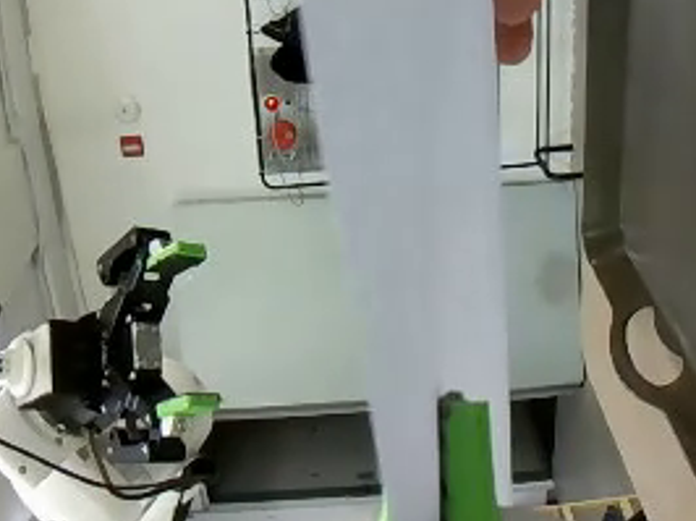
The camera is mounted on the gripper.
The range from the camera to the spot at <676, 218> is 57 cm.
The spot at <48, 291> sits 459 cm from the camera.
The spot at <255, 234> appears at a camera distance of 483 cm.
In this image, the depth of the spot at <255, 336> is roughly 512 cm.
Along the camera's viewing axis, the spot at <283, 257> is 489 cm out.
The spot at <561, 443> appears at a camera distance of 528 cm.
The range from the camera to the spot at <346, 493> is 544 cm.
